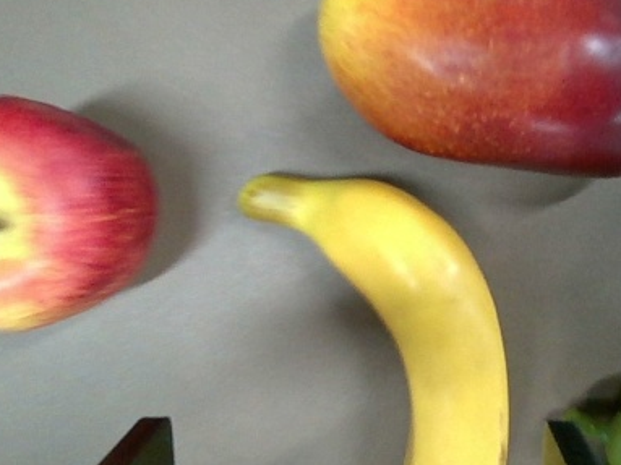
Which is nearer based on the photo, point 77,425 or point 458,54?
point 458,54

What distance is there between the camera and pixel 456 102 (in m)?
0.182

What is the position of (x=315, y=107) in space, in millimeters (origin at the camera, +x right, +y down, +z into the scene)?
(2, -47, 235)

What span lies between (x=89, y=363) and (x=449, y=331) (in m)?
0.140

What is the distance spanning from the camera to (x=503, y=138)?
7.24 inches

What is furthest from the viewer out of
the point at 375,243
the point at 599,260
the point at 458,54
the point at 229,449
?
the point at 229,449

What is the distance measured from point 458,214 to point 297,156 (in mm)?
64

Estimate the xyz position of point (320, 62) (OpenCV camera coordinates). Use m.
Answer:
(0.004, -0.063, 0.233)

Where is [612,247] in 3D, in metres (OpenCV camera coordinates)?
(0.115, 0.006, 0.227)

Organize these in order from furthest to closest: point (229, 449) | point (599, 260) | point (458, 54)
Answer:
1. point (229, 449)
2. point (599, 260)
3. point (458, 54)

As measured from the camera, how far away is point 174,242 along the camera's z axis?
246mm

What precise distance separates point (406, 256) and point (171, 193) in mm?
95

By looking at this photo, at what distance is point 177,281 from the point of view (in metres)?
0.247

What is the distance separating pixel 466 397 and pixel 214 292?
0.336ft

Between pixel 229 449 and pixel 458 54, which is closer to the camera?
pixel 458 54

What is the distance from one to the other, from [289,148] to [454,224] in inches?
2.69

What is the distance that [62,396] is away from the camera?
256 millimetres

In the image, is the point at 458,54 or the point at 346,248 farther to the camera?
the point at 346,248

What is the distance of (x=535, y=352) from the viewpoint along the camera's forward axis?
23.4cm

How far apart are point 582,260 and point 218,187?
0.141m

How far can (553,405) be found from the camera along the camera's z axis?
0.235 metres

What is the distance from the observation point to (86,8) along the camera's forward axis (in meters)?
0.241

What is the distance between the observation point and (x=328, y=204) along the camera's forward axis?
0.213 meters
